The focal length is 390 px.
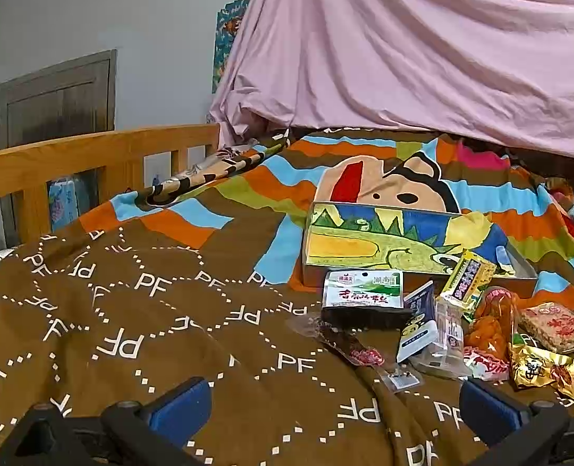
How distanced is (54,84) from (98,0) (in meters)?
0.436

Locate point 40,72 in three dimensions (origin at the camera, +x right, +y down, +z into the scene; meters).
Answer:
(-1.236, -0.834, 1.528)

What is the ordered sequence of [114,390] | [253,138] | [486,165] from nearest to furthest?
[114,390], [486,165], [253,138]

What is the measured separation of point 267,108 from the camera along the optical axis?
103.7 cm

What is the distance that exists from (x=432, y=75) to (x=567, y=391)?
0.881 meters

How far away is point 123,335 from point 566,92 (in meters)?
1.029

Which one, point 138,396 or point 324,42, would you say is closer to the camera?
point 138,396

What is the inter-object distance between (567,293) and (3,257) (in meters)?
0.734

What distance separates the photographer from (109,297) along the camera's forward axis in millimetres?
310

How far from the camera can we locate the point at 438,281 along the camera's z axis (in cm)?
48.8

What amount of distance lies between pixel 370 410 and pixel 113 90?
1625 mm

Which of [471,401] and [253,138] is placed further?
[253,138]

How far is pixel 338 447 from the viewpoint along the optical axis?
0.220m

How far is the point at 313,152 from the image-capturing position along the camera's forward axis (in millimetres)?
905

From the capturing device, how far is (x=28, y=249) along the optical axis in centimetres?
36.9

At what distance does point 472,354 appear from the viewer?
0.346m

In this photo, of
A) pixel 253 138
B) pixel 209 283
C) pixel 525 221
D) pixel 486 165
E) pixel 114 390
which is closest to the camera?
pixel 114 390

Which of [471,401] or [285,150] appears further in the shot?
[285,150]

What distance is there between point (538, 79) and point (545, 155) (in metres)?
0.224

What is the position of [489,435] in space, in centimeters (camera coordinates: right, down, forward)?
(6.0, 6.0, 9.4)

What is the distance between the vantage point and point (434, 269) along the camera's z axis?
1.852 feet

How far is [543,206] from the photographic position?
0.726 m

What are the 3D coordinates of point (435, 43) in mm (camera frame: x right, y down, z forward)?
(382, -532, 920)
